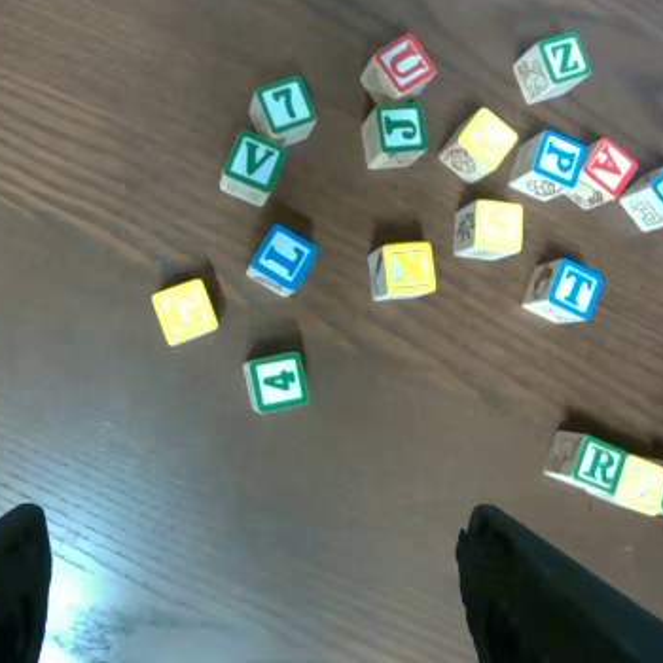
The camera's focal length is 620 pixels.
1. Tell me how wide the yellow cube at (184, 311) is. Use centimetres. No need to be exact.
3
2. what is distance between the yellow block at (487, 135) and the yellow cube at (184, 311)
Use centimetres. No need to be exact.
21
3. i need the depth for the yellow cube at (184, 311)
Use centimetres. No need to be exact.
35
